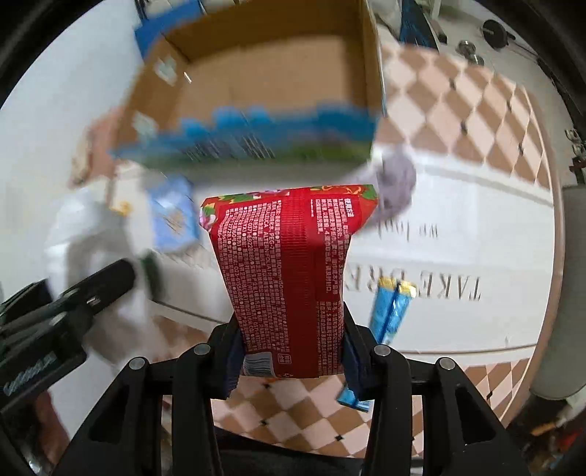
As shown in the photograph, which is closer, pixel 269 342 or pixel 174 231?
pixel 269 342

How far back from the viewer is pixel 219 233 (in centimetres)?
7.5

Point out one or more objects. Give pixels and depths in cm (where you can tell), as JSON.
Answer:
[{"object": "blue stick wrapper", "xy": [390, 311]}, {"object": "grey cloth", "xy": [397, 182], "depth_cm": 22.4}, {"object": "blue tissue pack", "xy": [174, 219], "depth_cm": 29.6}, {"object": "red printed packet", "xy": [289, 271], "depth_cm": 7.7}]

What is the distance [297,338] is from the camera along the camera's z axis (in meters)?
0.09

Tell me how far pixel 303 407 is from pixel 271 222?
0.954ft

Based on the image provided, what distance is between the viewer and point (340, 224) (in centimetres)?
7.4

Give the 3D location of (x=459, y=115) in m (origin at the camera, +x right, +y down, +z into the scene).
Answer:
(0.222, -0.181, 0.196)

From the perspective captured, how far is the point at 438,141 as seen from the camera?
20.8 cm

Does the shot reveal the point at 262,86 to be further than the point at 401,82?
Yes

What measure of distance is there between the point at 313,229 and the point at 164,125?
0.41 m

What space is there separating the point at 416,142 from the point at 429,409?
26.6 cm

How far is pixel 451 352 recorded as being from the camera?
20.6 centimetres

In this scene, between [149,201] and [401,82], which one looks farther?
[149,201]

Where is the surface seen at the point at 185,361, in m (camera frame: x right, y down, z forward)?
(-0.037, 0.039, 0.065)

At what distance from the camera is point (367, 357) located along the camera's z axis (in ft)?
0.24

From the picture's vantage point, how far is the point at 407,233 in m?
0.22

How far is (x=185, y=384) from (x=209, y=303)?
238mm

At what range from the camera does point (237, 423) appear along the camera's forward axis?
0.28 metres
